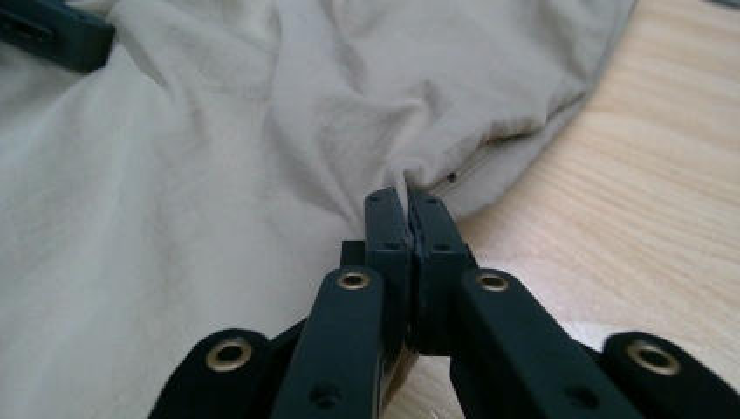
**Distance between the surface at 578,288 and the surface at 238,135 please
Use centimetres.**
Roughly 14.3 centimetres in a straight line.

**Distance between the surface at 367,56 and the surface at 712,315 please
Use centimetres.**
Roughly 16.7 centimetres in a straight line.

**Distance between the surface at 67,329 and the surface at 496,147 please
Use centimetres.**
Roughly 14.2 centimetres in a straight line.

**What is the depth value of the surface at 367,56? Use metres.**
That's 0.173 metres.

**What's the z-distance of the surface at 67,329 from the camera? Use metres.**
Somewhere near 0.100 metres.

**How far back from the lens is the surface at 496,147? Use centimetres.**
It's about 13.7 centimetres away.

